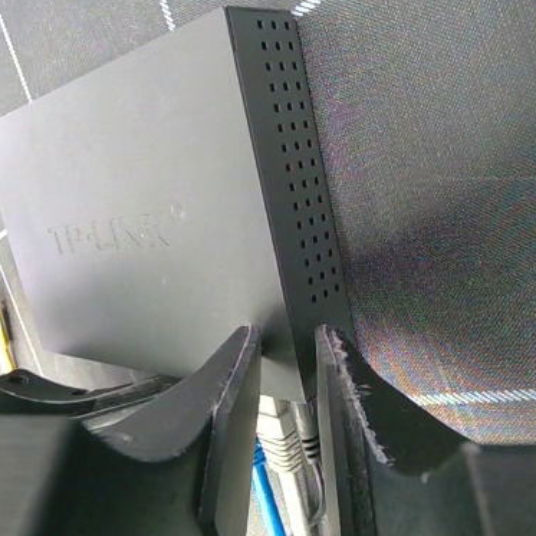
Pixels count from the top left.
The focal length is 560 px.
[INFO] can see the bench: no
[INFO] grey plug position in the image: (305, 426)
